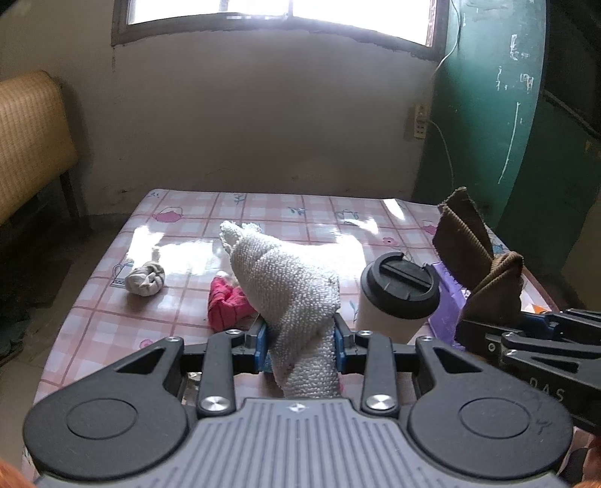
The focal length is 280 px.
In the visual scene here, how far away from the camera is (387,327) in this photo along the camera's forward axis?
258 millimetres

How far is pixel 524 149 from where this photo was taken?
2.023ft

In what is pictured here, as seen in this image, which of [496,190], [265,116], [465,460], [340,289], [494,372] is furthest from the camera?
[265,116]

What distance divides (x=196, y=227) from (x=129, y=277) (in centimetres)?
19.3

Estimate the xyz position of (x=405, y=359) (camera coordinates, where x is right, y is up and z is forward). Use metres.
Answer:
(0.038, -0.038, 0.091)

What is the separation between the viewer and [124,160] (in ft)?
3.289

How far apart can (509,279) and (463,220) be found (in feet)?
0.186

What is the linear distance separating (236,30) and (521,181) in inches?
45.33

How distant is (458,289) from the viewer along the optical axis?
32.1cm

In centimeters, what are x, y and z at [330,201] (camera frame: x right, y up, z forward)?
(7.0, 12.7, 63.7)

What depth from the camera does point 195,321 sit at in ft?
1.115

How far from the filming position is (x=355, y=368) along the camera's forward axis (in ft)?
0.323

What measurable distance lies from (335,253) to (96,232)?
4.081 feet

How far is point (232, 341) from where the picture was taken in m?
0.103

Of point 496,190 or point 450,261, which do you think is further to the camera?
point 496,190

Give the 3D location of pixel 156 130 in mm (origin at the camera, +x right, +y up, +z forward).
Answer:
(-596, 520, 962)

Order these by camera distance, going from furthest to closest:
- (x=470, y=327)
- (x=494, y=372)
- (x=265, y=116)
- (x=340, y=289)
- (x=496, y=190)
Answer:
(x=265, y=116) → (x=496, y=190) → (x=340, y=289) → (x=470, y=327) → (x=494, y=372)

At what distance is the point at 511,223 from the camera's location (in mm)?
782

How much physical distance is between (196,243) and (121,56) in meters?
0.975

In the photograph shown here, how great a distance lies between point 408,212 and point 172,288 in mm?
538

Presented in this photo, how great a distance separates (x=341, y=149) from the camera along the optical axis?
3.818ft

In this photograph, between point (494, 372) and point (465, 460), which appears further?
point (494, 372)

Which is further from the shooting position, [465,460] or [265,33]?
[265,33]
